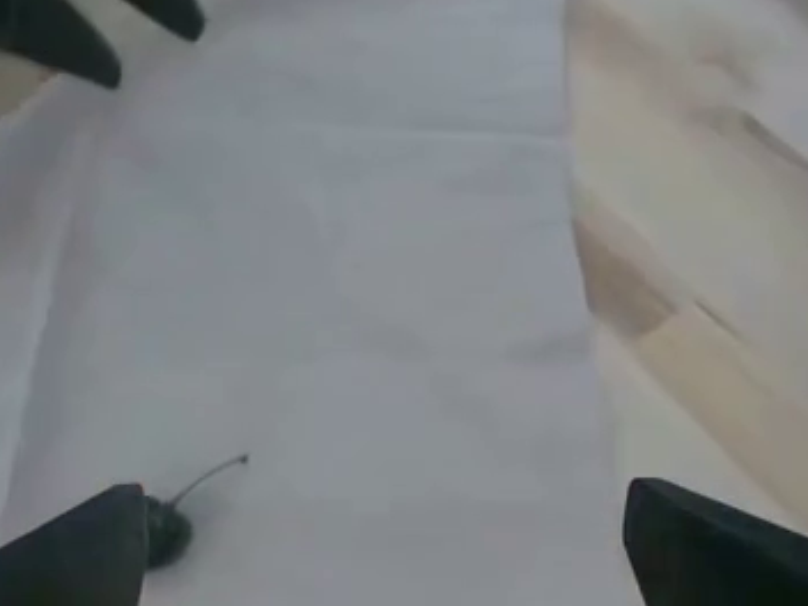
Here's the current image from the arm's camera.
The TCP must translate sideways to align with the dark cherry near [164, 535], by 6.5 cm left.
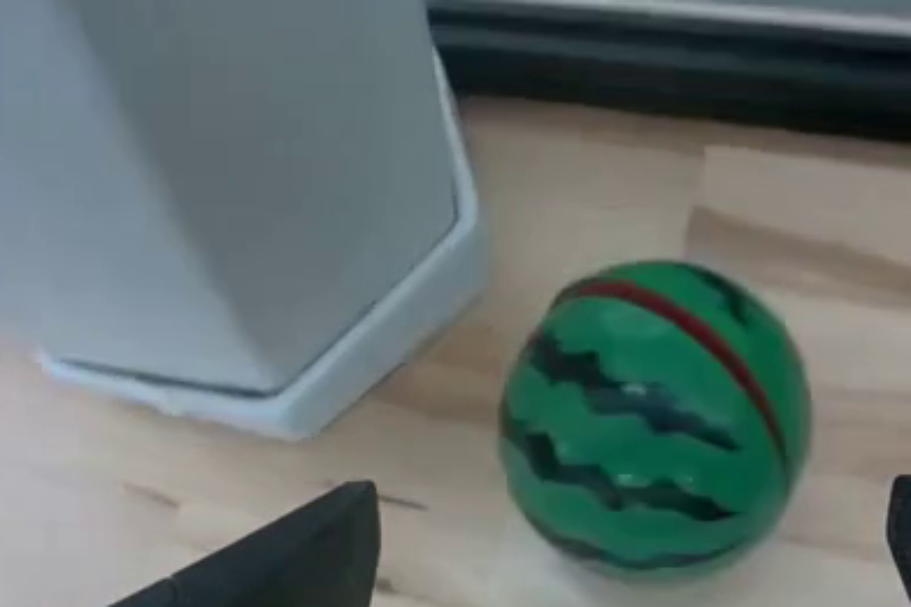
The TCP must translate sideways to align with the green striped ball, by 0.4 cm right.
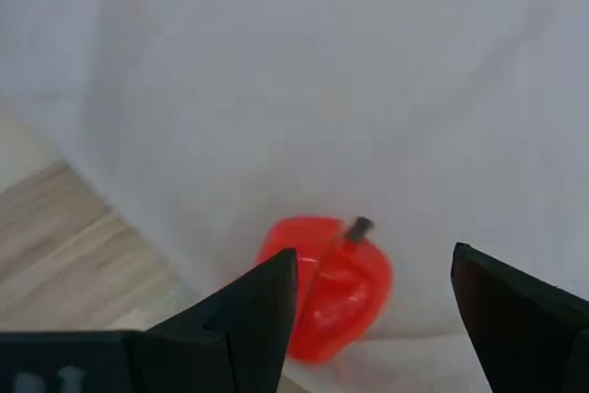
The TCP must translate sideways to align with the red fruit near [327, 286], by 1.6 cm left.
